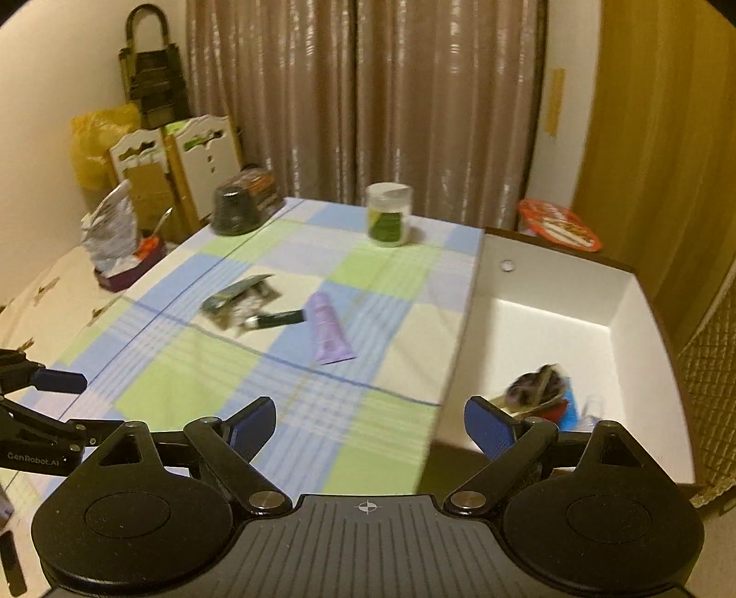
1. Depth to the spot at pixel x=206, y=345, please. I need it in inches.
17.1
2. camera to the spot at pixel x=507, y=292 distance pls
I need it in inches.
19.3
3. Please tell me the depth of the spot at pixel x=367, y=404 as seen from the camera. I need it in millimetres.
370
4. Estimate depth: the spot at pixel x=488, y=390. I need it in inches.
14.9
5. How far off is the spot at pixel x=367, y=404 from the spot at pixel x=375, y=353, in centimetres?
7.8
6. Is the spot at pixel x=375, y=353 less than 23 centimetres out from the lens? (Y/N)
N
